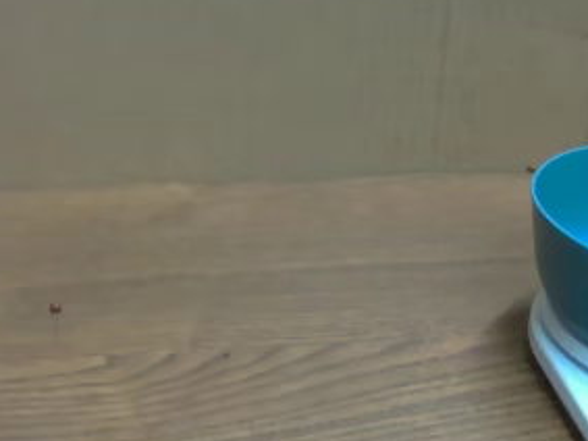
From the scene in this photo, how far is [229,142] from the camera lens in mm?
604

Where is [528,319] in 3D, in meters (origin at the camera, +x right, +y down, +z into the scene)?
(0.136, 0.057, 0.378)

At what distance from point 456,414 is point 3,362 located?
255mm

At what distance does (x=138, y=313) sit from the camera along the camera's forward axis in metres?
0.433

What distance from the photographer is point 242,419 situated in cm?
34.3

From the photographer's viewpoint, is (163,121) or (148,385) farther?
(163,121)

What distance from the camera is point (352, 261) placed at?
485mm

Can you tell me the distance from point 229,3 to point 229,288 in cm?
23.8

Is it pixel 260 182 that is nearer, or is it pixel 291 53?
pixel 291 53

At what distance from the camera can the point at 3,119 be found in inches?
23.18

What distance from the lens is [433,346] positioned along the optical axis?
1.281ft

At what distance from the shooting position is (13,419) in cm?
35.1

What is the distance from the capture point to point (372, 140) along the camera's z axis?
60.8cm

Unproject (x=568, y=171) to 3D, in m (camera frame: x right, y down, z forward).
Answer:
(0.157, -0.028, 0.377)

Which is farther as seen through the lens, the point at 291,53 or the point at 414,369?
the point at 291,53

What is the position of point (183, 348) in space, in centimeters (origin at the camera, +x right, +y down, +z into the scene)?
(-6.3, 7.5, 39.8)

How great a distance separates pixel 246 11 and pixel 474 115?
217 mm

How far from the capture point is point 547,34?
1.871ft

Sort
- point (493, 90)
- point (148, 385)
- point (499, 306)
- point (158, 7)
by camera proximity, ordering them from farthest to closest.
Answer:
point (493, 90) > point (158, 7) > point (499, 306) > point (148, 385)

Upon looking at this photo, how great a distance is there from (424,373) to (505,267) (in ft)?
0.448

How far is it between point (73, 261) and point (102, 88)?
16.1 cm

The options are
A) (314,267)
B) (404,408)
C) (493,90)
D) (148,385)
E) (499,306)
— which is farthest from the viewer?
(493,90)

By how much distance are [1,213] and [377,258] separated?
313mm
